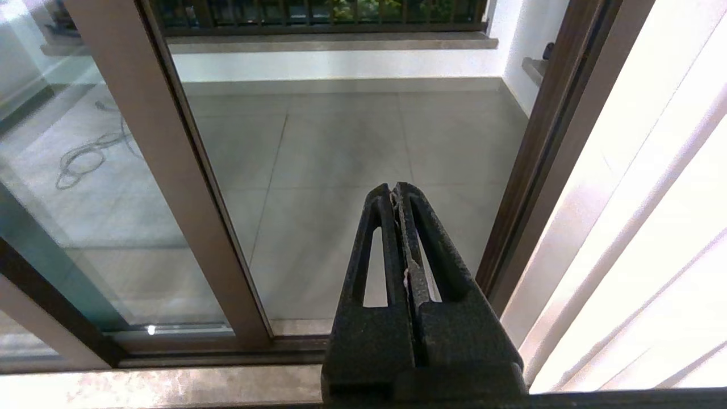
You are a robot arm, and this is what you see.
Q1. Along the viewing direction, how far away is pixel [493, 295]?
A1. About 42.5in from the camera.

